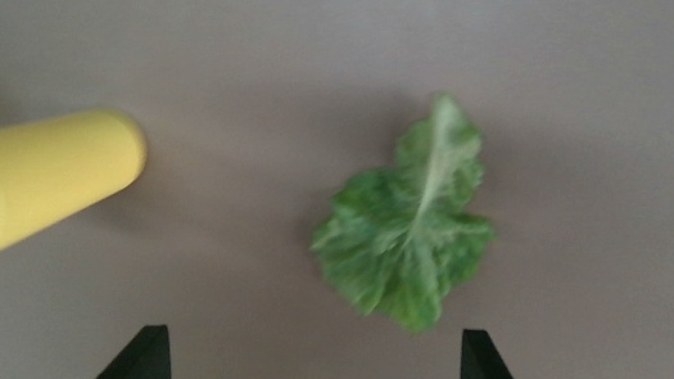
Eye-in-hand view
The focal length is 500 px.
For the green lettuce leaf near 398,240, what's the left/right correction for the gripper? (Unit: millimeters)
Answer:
right: 45 mm
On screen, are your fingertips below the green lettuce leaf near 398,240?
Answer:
yes
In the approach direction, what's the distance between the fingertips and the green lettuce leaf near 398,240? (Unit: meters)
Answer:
approx. 0.183 m
